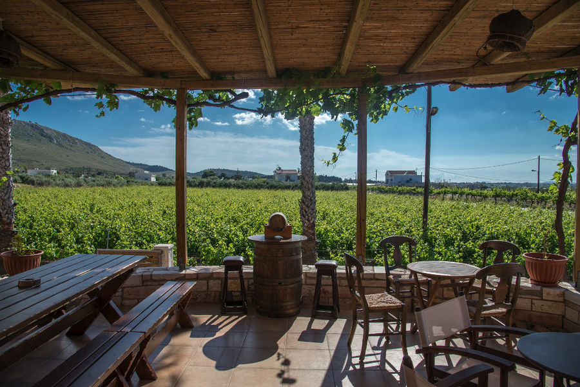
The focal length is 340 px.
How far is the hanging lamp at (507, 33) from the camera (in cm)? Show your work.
Opposite edges: (488, 30), (534, 30)
Actual size ≈ 30.4 cm
Apparent size = 534 - 488 = 46 px
Depth = focal length · actual size / apparent size = 340 · 30.4 / 46 = 224.7 cm
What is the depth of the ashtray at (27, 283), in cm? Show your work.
Opposite edges: (17, 284), (41, 281)
Actual size ≈ 17.0 cm
Apparent size = √((41 - 17)² + (284 - 281)²) = 24 px
Depth = focal length · actual size / apparent size = 340 · 17.0 / 24 = 240.8 cm
